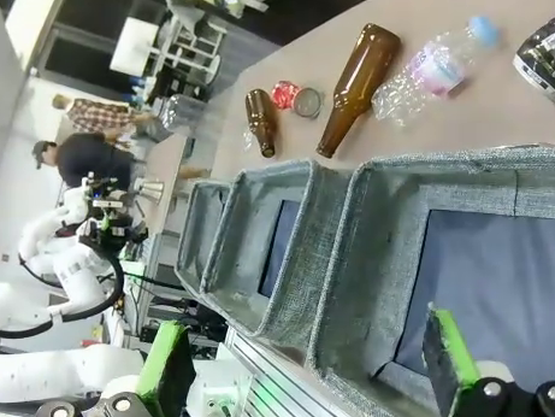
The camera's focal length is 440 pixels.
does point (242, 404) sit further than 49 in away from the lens No.
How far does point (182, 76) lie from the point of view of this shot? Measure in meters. 4.960 m.
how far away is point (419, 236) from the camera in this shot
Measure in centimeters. 42.7 cm.
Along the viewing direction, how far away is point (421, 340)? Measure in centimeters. 38.9 cm.
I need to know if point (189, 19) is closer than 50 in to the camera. No.
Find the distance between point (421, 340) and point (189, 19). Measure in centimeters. 145.8 cm.
